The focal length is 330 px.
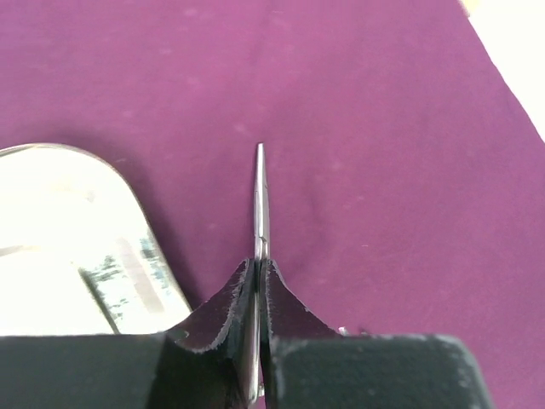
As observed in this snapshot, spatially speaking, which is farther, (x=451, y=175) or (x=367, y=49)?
(x=451, y=175)

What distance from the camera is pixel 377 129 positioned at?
158 mm

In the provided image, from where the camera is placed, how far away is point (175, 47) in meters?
0.134

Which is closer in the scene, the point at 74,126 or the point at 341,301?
the point at 74,126

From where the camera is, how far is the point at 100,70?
131 millimetres

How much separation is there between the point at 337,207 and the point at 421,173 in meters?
0.047

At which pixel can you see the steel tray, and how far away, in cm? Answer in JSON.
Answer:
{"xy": [77, 221], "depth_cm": 14.1}

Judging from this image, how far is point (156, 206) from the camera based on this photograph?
0.147 meters

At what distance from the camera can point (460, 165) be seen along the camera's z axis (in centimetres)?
17.1

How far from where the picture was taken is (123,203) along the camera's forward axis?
0.467ft

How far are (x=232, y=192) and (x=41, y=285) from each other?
93 mm

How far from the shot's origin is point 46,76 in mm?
128

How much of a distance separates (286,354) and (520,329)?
0.236 meters

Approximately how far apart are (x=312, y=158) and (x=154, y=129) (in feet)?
0.231

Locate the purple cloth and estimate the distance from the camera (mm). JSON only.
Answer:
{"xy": [383, 170], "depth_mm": 163}

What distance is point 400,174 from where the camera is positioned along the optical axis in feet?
0.543

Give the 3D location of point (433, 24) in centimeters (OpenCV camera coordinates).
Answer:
(7.2, -8.5, 15.2)

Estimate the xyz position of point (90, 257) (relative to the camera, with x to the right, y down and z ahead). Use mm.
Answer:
(-83, 22, 146)

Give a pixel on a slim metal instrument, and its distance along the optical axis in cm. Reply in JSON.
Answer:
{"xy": [260, 196], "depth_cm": 15.3}

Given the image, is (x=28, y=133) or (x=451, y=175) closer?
(x=28, y=133)
